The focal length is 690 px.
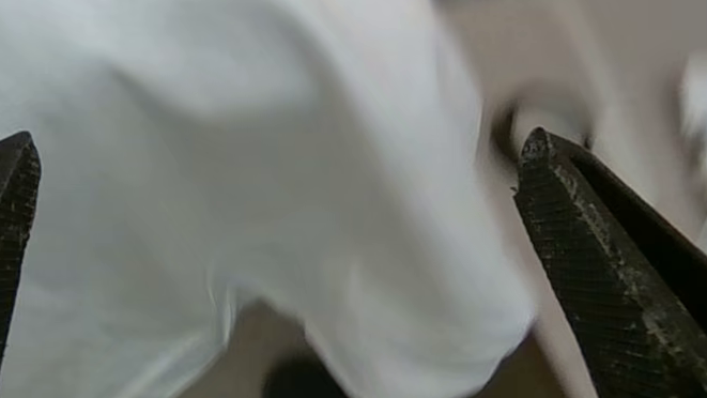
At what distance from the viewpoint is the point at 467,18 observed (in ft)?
1.75

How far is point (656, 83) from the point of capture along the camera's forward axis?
1.843 ft

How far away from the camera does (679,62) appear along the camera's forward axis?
0.57 metres

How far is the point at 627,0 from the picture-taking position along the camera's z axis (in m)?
0.58

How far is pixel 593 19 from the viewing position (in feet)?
1.86

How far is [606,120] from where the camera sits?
0.54 meters

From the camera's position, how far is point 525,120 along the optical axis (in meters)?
0.51
